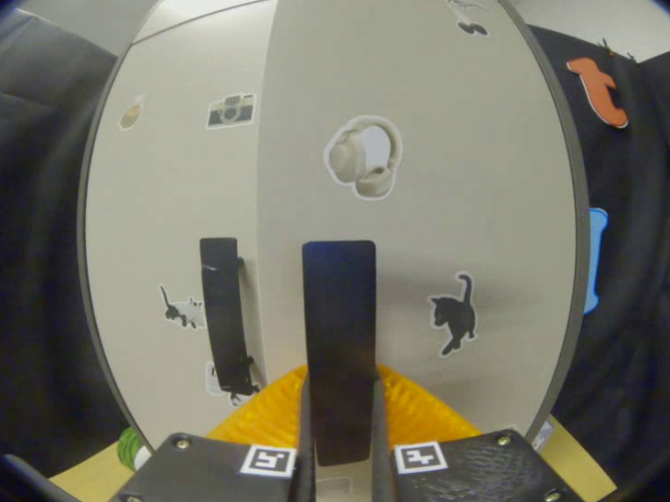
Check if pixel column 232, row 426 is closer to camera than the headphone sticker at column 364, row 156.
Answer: Yes.
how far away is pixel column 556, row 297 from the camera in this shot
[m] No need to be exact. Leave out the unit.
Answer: 0.18
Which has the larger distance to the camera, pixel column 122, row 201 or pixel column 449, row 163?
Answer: pixel column 122, row 201
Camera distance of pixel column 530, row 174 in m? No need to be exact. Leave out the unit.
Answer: 0.17
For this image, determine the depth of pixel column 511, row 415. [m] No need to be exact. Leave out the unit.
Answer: 0.19
